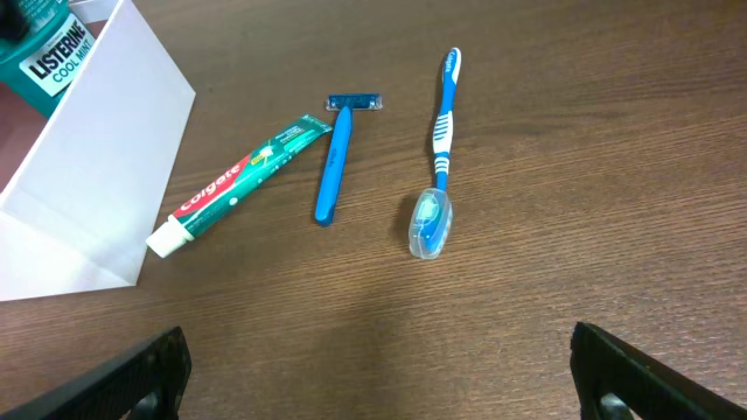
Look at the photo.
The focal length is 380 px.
Panning which way, right or left, would bring the box at column 84, row 186 through the centre of the view before it exits?
left
From the point of view of a person staring straight into this camera, is the toothpaste toward their left or right?
right
For someone behind the camera facing the same way, is the toothpaste on their right-hand side?
no
